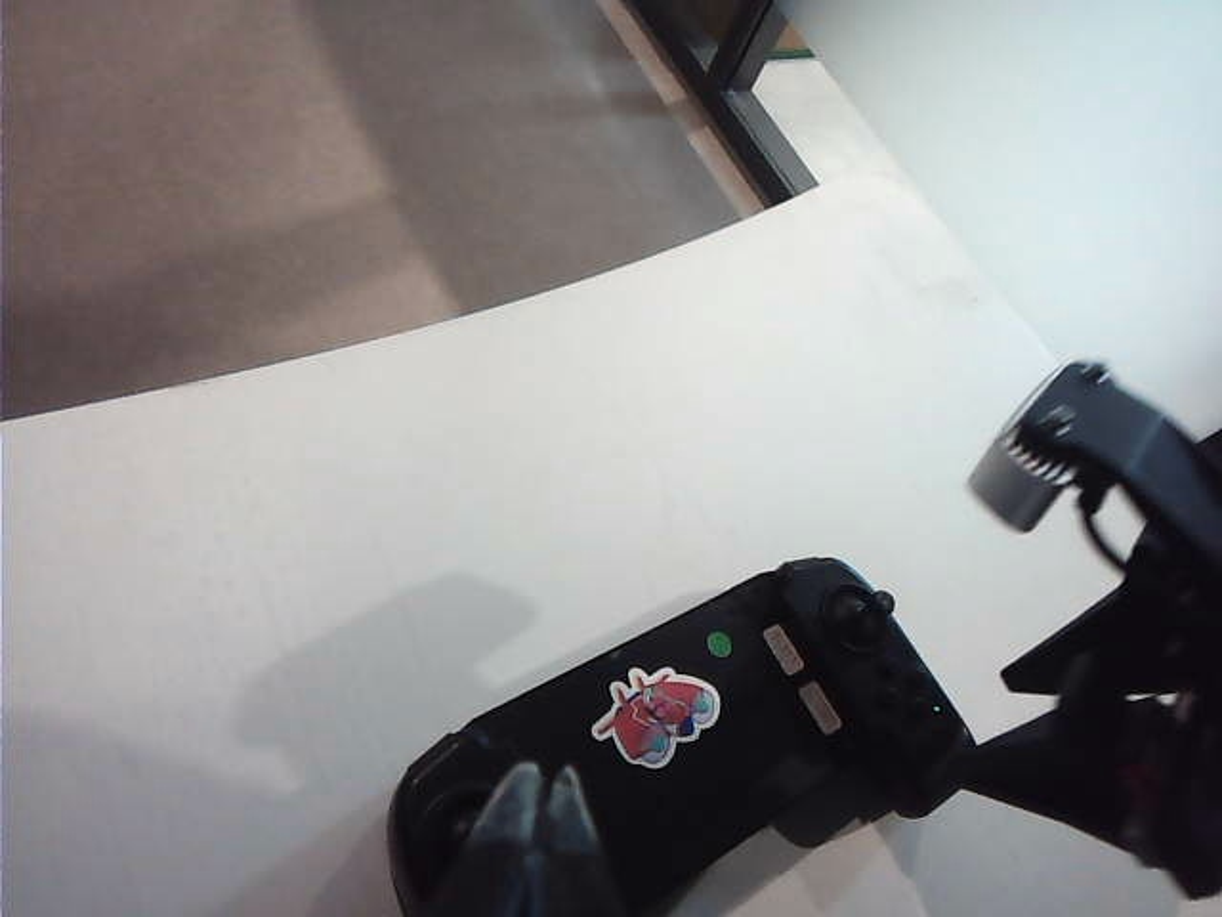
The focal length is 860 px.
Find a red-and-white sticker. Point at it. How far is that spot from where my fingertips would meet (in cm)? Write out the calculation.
Where the fingertips would meet: pixel (542, 808), depth ~ 9.5 cm
Red-and-white sticker: pixel (659, 713), depth ~ 31.3 cm
Forward = object depth - fingertip depth = 31.3 - 9.5 = 21.8 cm
Right of the fingertips ~ 2.1 cm
Down from the fingertips ~ 5.3 cm
Distance = sqrt(forward**2 + right**2 + down**2) = sqrt(21.8**2 + 2.1**2 + 5.3**2) = 22.5 cm
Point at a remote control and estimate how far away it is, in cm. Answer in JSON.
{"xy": [688, 767], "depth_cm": 30.6}
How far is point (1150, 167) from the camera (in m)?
1.117
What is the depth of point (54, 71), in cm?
128.9
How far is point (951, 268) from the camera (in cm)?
56.7
